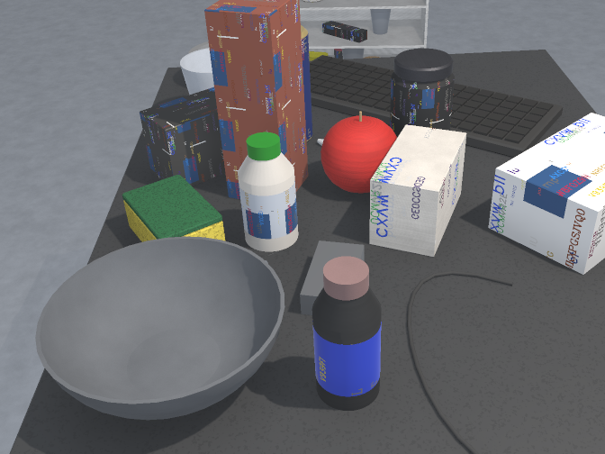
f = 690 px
From the viewpoint of this photo, the keyboard at pixel (471, 105) is 85.4cm away.
The camera's distance to the bottle at pixel (347, 336) comes out to 45.4cm.
The range from the camera to point (237, 14) is 61.4cm.
The box at pixel (586, 189) sits 59.4cm from the camera.
From the viewpoint of this photo, point (276, 130) is 66.6cm away.
The distance between the lens and the bowl at pixel (161, 326) is 57.0cm.
In the comparison between point (157, 176) and point (50, 355), the closer to the camera is point (50, 355).
The depth of point (17, 143) is 254.1cm.
